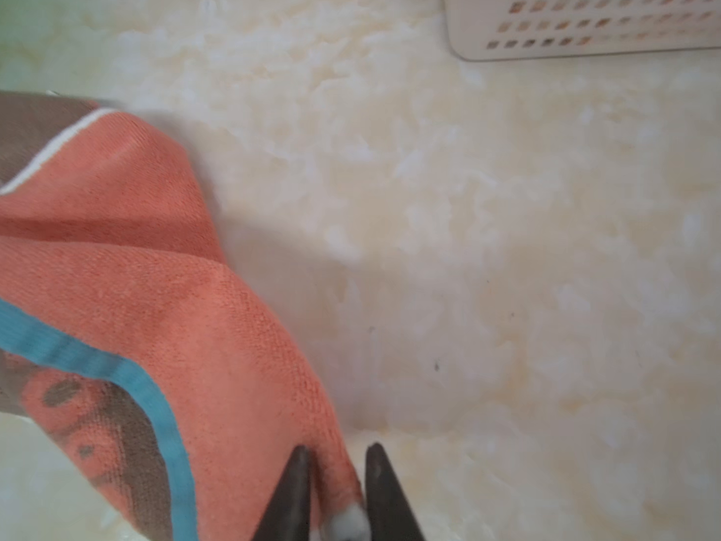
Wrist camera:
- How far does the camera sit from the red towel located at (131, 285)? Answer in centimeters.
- 12.8 cm
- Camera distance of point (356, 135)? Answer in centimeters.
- 20.8 cm
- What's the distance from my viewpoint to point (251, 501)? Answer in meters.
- 0.110 m
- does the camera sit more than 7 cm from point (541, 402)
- Yes
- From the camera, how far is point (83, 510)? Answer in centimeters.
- 15.5 cm
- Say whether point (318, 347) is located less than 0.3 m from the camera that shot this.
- Yes
